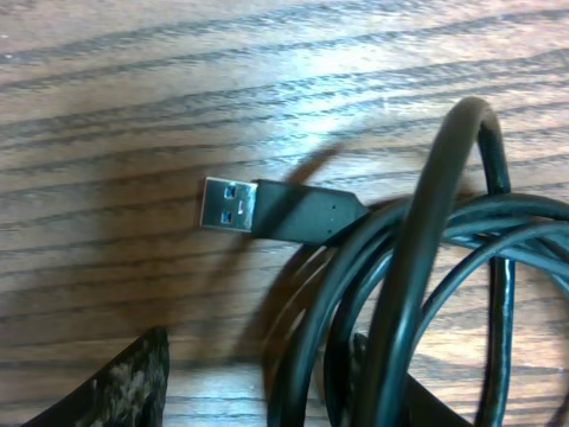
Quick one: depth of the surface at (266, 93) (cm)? It's about 10 cm away.
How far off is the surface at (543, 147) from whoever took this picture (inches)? Its depth is about 4 in.
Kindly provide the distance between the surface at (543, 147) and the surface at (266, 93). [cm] ~8 cm
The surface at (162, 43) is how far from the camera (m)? Maybe 0.09 m.
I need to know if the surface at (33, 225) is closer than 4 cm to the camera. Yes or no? No.
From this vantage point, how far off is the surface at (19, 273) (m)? Roughly 0.09 m from the viewpoint.
